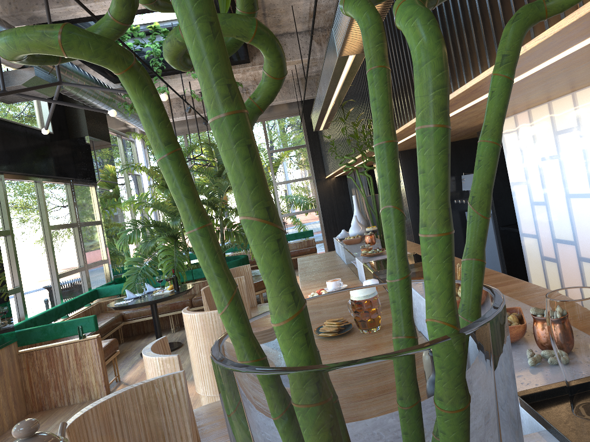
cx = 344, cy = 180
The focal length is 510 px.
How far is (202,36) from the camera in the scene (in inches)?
10.4

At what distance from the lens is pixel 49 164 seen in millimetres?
7343

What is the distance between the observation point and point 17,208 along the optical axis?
6.56 metres

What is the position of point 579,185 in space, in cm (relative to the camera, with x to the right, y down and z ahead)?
(164, 4, 356)

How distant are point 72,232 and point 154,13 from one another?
381 cm

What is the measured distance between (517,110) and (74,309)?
6474 mm

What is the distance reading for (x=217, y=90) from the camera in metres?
0.27

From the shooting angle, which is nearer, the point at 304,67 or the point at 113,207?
the point at 113,207

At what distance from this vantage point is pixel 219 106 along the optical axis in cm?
27

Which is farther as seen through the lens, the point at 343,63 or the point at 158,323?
the point at 158,323

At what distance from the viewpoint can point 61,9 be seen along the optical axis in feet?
16.9

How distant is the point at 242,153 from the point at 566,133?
372cm

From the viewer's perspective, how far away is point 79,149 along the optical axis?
27.0 feet

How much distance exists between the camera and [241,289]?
164 inches

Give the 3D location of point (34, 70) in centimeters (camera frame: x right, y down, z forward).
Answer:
(-321, -114, 529)

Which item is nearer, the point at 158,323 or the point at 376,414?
the point at 376,414

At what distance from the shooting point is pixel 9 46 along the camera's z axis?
34 centimetres

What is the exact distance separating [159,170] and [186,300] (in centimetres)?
234

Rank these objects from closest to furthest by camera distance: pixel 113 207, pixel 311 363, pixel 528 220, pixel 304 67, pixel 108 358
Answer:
pixel 311 363, pixel 528 220, pixel 108 358, pixel 113 207, pixel 304 67

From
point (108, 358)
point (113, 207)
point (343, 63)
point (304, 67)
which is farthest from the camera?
point (304, 67)

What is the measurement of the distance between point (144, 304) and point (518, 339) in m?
5.95

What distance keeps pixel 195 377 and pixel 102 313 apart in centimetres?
571

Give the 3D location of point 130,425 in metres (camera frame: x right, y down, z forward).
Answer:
(-0.72, 0.83, 1.74)
